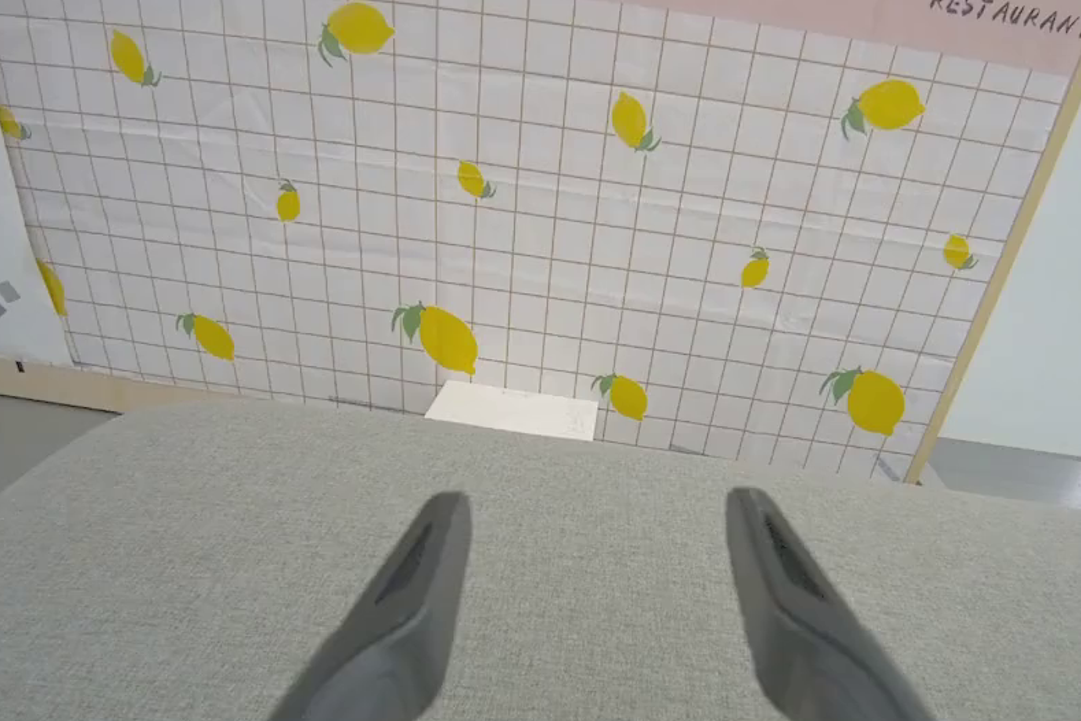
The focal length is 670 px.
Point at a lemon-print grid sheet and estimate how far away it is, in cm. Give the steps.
Position in the image: (582, 243)
Edges: (9, 142), (990, 272)
Span in the image = sqrt((990 - 9)^2 + (272 - 142)^2) = 990 px
True span: about 123.5 cm
Depth = focal length * true span / span in the image = 670 * 123.5 / 990 = 83.6 cm
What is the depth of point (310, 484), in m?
0.369
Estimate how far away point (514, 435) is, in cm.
43.5
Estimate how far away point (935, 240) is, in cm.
79.3
